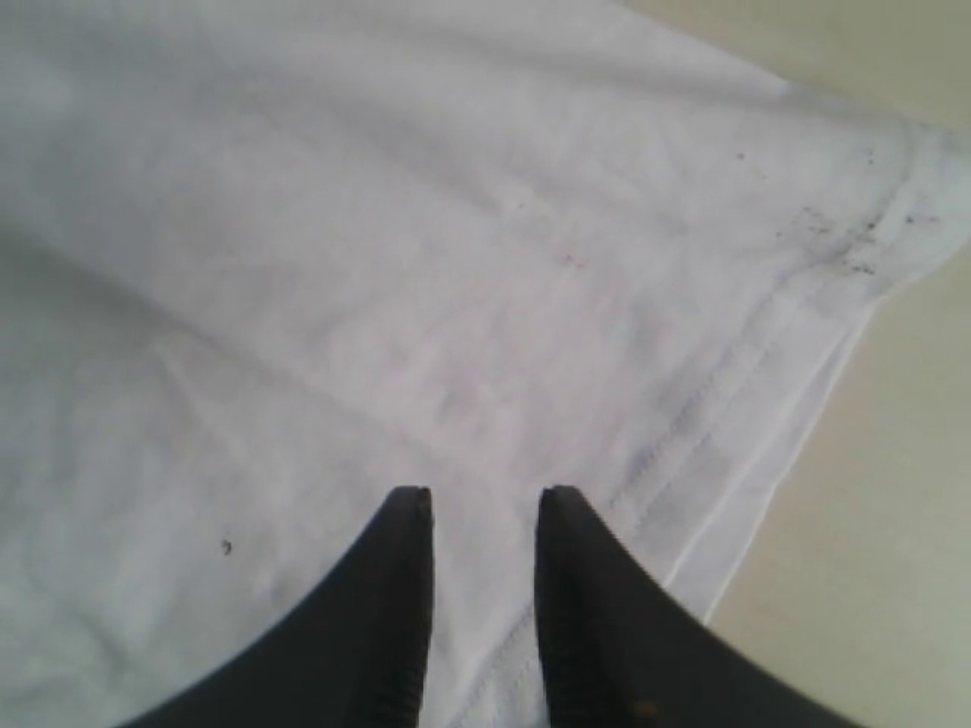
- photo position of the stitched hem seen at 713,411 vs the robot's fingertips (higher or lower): Higher.
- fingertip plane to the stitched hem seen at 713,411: 6 centimetres.
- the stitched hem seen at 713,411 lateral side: Right.
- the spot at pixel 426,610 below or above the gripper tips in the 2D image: Below.
